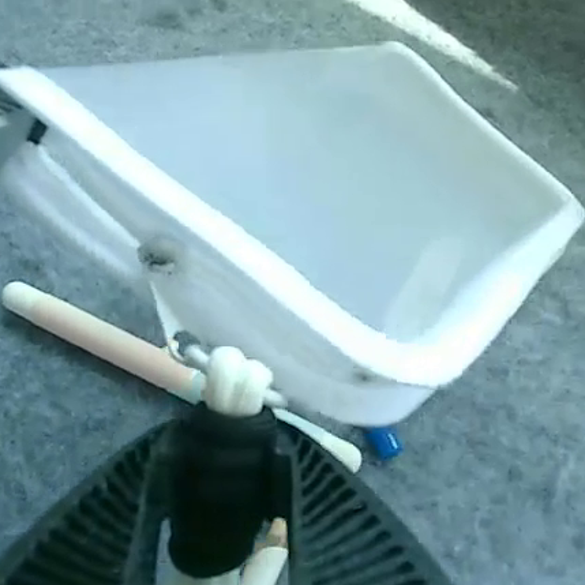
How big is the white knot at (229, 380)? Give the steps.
Actual span ~ 1.3 cm
Opposite edges: (206, 373), (265, 393)
Span in pixels = sqrt((265 - 206)**2 + (393 - 373)**2) = 62 px
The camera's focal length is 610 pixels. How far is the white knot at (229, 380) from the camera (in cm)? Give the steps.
Depth = focal length * actual span / span in pixels = 610 * 1.3 / 62 = 12.8 cm
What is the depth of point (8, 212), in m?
0.251
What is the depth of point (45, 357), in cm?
21.8
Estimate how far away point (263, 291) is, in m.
0.130
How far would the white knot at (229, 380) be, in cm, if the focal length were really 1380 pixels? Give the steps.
Depth = focal length * actual span / span in pixels = 1380 * 1.3 / 62 = 28.9 cm
